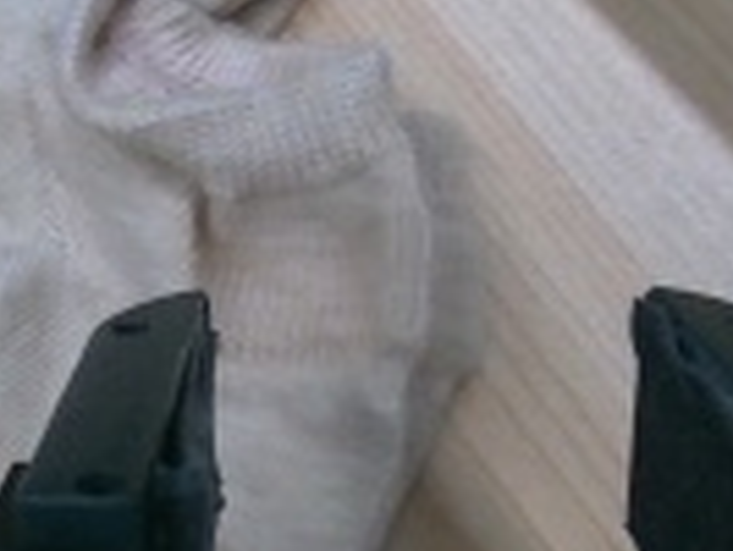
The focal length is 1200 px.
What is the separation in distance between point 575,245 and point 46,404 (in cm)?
6.7

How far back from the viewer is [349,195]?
0.14m

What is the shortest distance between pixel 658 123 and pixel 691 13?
1.6 centimetres

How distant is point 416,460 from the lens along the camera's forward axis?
14.0 cm

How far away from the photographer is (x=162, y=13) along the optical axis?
15.1cm

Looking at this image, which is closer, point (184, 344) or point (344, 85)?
point (184, 344)

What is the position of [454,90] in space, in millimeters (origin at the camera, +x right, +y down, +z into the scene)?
(11, -24, 156)

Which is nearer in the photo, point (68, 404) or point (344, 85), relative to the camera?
point (68, 404)

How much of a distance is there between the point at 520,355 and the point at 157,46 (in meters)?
0.06

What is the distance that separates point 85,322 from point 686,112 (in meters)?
0.08

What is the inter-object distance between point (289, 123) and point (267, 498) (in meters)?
0.04

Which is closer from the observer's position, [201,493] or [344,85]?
[201,493]

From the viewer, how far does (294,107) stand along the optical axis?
0.14 metres

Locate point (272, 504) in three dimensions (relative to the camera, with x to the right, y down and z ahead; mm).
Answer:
(-11, 27, 138)

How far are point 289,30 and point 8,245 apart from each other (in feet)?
0.15

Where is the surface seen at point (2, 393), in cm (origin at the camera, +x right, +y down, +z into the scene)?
(-4.5, 1.5, 14.5)

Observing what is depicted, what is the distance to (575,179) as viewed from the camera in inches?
5.92

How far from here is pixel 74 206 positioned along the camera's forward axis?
15.3 centimetres

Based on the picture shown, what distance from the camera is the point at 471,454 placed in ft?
0.46

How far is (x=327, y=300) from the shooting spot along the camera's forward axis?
5.76 inches

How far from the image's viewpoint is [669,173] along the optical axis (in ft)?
0.49
